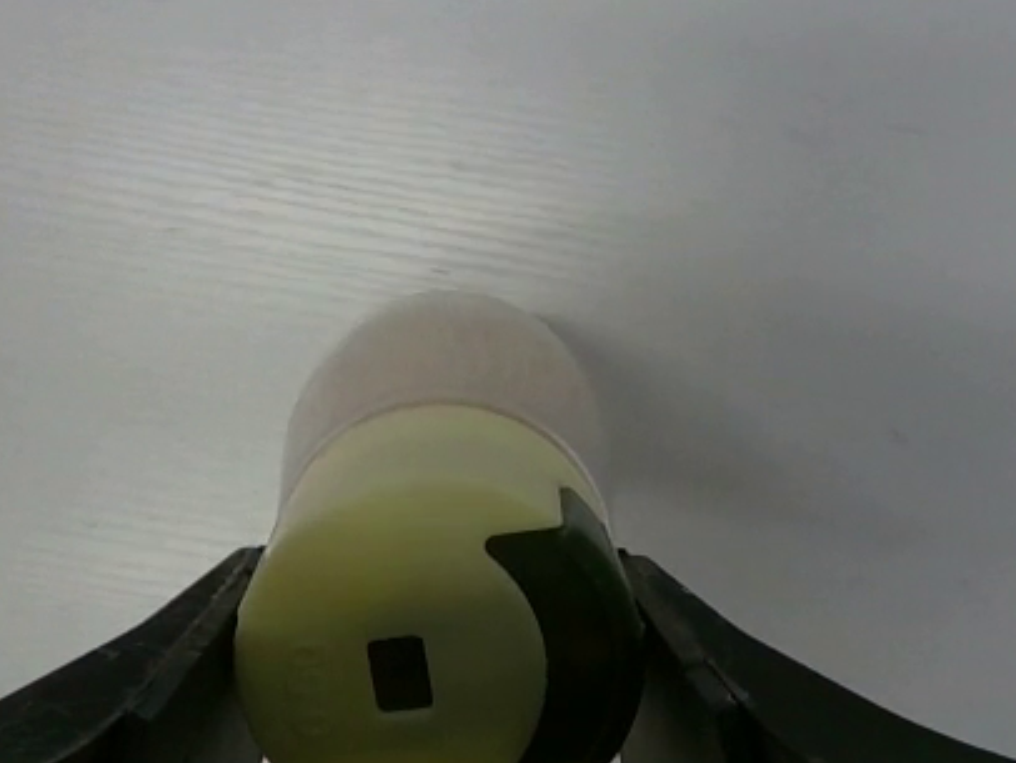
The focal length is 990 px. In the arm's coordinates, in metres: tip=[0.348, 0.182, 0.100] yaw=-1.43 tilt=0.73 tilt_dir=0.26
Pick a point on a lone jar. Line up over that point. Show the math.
Lone jar: at (436, 401)
Spot straight below the gripper: (439, 571)
Error right in the image ≈ 0.001 m
Error up in the image ≈ 0.026 m
Image right, in the arm's axes = (cos(yaw), sin(yaw)) = (cos(-1.43), sin(-1.43)) = (0.140, -0.990)
Image up, in the arm's axes = (-sin(yaw), cos(yaw)) = (0.990, 0.140)
Move = error right × image right + error up × image up = 0.001 × (0.140, -0.990) + 0.026 × (0.990, 0.140) = (0.026, 0.003) m
Target = tip + move = (0.348, 0.182) + (0.026, 0.003) = (0.374, 0.185) m
Length of the move = √(0.026² + 0.003²) = 0.026 m
Lined up to begin with (within 0.02 m)? 0.026 ≥ 0.02, so no
